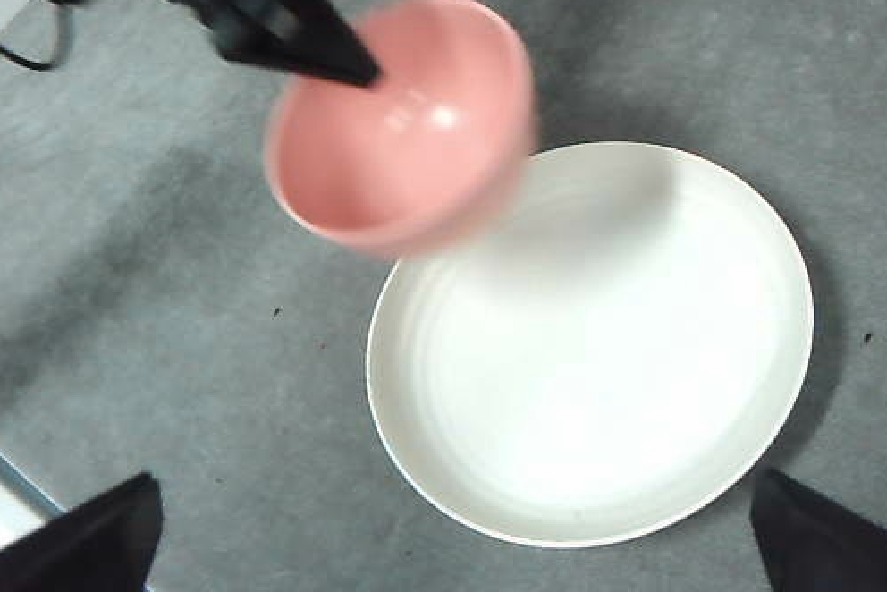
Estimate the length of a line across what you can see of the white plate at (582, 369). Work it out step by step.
Actual size ≈ 19.7 cm
Edge pixels: (419, 489), (772, 212)
Size in pixels = √((772 - 419)² + (489 - 212)²) = 449 px
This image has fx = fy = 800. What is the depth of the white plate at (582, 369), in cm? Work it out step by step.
Distance = focal length · actual size / size in pixels = 800 · 19.7 / 449 = 35.1 cm
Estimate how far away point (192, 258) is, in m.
0.508
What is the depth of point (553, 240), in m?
0.405
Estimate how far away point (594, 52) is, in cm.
46.9
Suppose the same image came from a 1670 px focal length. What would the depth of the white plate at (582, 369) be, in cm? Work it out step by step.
Distance = focal length · actual size / size in pixels = 1670 · 19.7 / 449 = 73.3 cm
